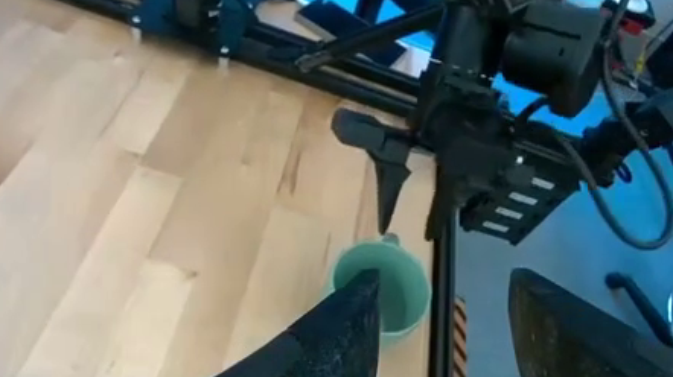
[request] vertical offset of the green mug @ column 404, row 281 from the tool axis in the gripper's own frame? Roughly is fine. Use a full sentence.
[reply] The TCP, moving up or down in the gripper's own frame to center on the green mug @ column 404, row 281, needs to go 17cm down.
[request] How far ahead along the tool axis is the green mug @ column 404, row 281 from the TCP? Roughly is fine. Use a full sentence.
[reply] The along-axis distance from the fingertips to the green mug @ column 404, row 281 works out to 31cm.
